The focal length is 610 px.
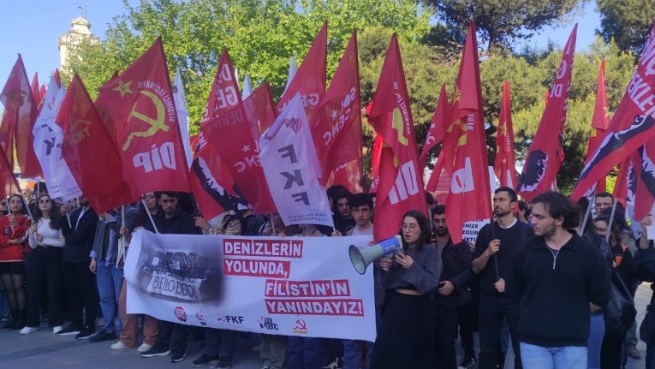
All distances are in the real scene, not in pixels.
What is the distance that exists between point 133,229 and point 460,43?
1771cm

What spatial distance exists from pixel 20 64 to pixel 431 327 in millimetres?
8052

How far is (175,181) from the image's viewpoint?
6.82 meters

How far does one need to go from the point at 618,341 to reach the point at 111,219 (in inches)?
248

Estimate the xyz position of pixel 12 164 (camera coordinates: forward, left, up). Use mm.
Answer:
(9844, 4905, 301)

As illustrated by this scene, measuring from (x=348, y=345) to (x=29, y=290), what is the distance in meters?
5.42

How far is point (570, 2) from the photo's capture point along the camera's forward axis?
2175cm

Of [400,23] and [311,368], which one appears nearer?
[311,368]

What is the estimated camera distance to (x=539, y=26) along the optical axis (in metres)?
22.5

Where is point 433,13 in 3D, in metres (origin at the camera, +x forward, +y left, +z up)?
(23.75, -4.16, 6.68)

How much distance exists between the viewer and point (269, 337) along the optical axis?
668 cm

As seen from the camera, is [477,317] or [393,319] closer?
[393,319]

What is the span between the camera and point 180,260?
711 cm

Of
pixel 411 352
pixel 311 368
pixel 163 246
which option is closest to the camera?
pixel 411 352

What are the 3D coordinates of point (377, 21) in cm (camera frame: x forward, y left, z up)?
(2685, -220, 714)

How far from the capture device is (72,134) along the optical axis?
702 centimetres

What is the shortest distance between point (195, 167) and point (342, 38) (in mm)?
20781

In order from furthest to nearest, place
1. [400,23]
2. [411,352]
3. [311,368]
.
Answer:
[400,23] > [311,368] > [411,352]

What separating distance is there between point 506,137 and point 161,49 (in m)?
4.65

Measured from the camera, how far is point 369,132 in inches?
814

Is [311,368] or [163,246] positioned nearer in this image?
[311,368]

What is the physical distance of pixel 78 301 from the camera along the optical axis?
8.77 m

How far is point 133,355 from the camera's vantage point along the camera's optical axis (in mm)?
7486
